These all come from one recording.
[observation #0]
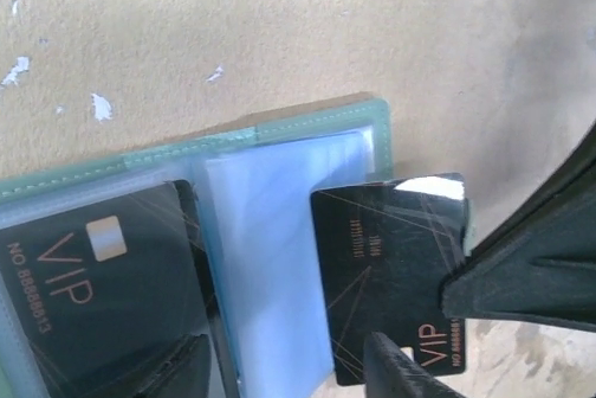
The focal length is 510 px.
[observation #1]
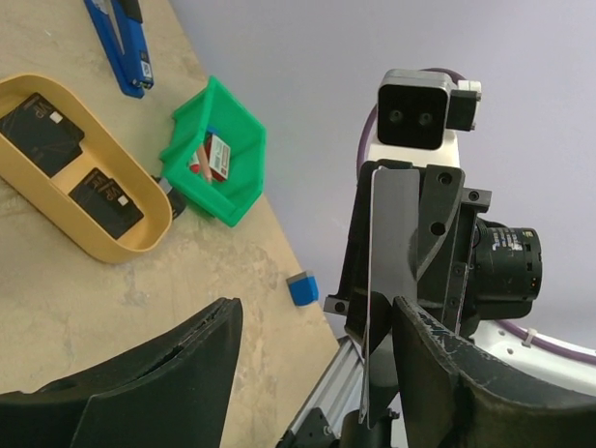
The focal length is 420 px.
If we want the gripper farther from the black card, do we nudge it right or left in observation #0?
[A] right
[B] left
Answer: [B] left
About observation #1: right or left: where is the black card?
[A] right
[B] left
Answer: [B] left
